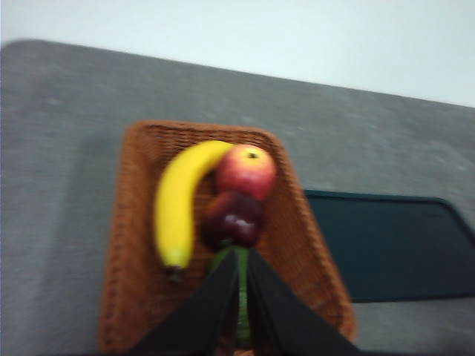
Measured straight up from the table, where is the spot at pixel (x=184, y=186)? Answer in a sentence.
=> The spot at pixel (x=184, y=186) is 5.0 cm above the table.
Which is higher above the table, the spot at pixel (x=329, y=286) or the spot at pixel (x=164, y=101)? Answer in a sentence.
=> Of the spot at pixel (x=329, y=286) and the spot at pixel (x=164, y=101), the spot at pixel (x=329, y=286) is higher.
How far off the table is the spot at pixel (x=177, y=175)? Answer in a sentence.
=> The spot at pixel (x=177, y=175) is 5.2 cm above the table.
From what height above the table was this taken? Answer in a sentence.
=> The lens's height over the table is 30.2 cm.
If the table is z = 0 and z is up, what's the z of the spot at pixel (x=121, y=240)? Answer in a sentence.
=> The spot at pixel (x=121, y=240) is 6.2 cm above the table.
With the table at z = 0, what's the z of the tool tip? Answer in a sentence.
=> The fingertips are 20.1 cm off the table.
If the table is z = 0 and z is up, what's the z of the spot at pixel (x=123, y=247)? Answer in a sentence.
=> The spot at pixel (x=123, y=247) is 6.2 cm above the table.
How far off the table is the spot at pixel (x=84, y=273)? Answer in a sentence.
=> Measured up from the table, the spot at pixel (x=84, y=273) is at 0.0 cm.
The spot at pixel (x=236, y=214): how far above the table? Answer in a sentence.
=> The spot at pixel (x=236, y=214) is 6.3 cm above the table.
